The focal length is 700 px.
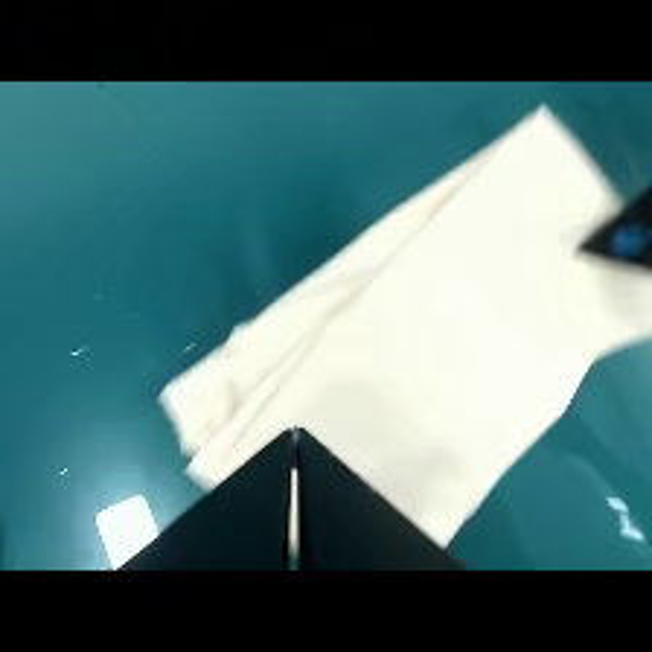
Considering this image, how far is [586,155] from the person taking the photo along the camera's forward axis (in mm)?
560

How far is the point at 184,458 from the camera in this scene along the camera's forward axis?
479mm

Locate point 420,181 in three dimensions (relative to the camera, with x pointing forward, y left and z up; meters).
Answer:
(0.546, -0.091, 0.122)

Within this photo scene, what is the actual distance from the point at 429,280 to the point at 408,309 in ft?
0.089

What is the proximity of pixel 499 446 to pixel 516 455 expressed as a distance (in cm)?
1.5

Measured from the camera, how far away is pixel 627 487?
49.2 centimetres

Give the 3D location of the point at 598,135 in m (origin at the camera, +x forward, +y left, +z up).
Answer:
(0.567, -0.239, 0.164)

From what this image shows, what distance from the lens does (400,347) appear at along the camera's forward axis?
49.2 centimetres

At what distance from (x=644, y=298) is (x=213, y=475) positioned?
337 millimetres

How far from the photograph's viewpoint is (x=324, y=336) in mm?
494

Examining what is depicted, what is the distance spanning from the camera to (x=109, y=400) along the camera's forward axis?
48.9 cm

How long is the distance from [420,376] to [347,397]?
5.3 cm

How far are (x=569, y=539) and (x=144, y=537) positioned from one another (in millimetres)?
289

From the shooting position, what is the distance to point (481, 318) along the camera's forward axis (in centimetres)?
50.0

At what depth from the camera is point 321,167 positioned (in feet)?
1.793

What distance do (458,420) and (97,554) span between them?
25.8 centimetres

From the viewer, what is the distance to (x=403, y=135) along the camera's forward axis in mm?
558

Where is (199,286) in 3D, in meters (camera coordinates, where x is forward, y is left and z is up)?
(0.514, 0.077, 0.037)
